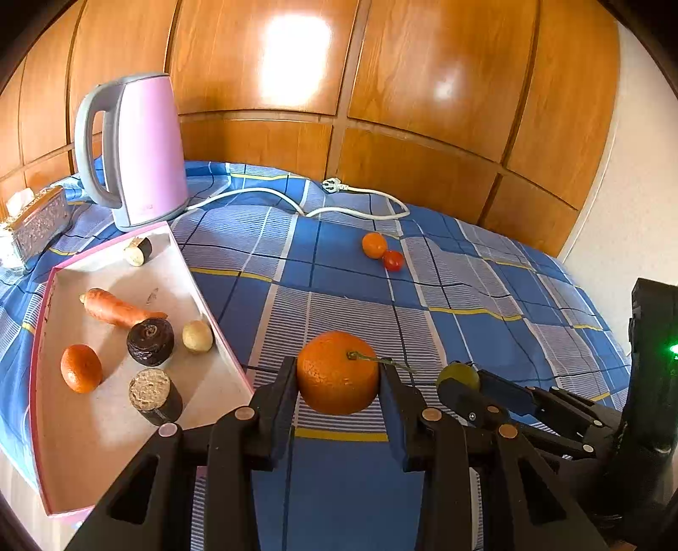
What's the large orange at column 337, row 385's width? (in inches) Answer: Close to 1.4 inches.
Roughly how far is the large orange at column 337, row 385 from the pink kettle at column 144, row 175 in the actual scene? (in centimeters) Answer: Roughly 37.5 centimeters in a straight line.
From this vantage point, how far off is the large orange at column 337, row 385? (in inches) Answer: Roughly 3.9 inches from the viewpoint.
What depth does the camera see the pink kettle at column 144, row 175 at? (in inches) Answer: The pink kettle at column 144, row 175 sits about 10.3 inches away.
